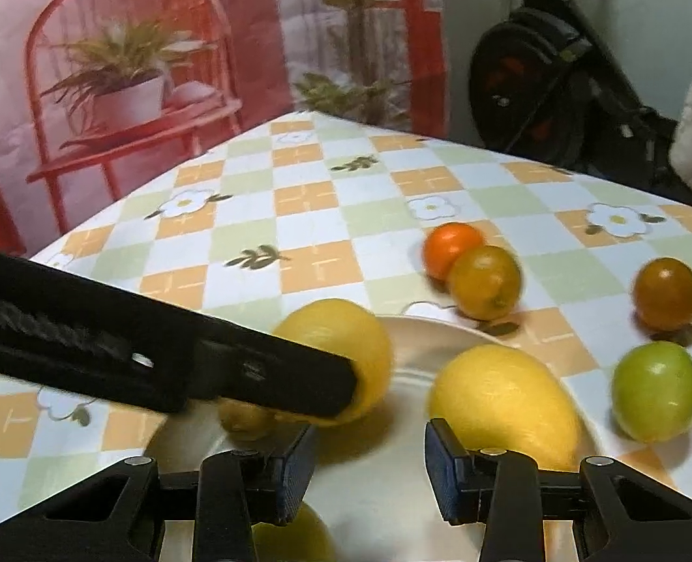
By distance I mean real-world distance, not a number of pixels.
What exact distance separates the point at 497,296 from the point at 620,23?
1.312 m

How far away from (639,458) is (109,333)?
0.223 metres

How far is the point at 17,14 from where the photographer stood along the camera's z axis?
64.7cm

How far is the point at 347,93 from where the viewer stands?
3.409 feet

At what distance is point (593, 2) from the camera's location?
1122 millimetres

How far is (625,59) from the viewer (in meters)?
1.118

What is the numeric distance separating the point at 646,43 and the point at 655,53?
4.3 centimetres

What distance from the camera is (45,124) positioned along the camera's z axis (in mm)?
790

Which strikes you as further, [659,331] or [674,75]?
[674,75]

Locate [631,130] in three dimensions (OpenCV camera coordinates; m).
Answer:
(0.516, -0.288, 0.754)

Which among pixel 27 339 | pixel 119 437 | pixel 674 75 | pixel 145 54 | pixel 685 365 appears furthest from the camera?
pixel 674 75

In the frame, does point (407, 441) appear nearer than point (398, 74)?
Yes

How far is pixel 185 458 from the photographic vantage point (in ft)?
0.678

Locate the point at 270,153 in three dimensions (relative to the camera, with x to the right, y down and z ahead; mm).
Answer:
(-86, -146, 540)

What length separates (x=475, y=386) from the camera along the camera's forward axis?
17.4cm

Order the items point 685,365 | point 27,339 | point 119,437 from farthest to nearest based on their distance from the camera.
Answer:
1. point 119,437
2. point 685,365
3. point 27,339

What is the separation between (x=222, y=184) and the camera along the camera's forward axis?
485 mm

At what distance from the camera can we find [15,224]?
846 millimetres

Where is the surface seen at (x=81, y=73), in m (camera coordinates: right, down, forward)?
(-0.508, -0.405, 0.776)

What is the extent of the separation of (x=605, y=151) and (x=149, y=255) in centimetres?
108.0

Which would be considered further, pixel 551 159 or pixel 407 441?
pixel 551 159

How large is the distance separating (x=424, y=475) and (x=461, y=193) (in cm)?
27.6
